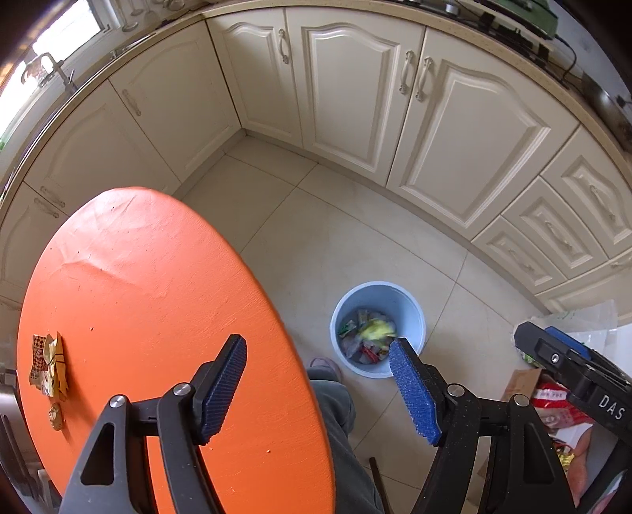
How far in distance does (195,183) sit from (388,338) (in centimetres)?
110.1

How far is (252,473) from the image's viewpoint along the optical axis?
4.83 inches

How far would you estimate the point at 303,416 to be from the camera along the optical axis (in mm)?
135

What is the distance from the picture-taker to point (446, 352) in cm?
77.9

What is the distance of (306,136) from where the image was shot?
88.9cm

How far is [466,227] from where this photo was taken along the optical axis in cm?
76.6

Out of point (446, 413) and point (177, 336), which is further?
point (177, 336)

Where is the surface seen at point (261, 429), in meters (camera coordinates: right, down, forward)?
(-0.035, 0.099, 0.133)

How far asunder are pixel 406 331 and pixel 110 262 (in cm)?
70.5

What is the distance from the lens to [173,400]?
0.213ft

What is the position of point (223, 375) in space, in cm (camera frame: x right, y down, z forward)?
(-3.6, 3.9, 8.6)

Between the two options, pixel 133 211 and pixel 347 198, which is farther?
pixel 347 198

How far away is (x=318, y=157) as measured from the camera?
997 millimetres

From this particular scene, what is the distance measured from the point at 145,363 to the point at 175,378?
31 millimetres

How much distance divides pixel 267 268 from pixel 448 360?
0.762m

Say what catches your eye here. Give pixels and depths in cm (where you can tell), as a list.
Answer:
- round orange counter [150, 285]: 16.6 cm
- bin [340, 312]: 62.6 cm
- small round scrap [56, 415]
- crumpled brown-and-yellow paper wrapper [47, 366]

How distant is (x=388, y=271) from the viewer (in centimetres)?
88.0

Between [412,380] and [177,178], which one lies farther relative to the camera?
[177,178]
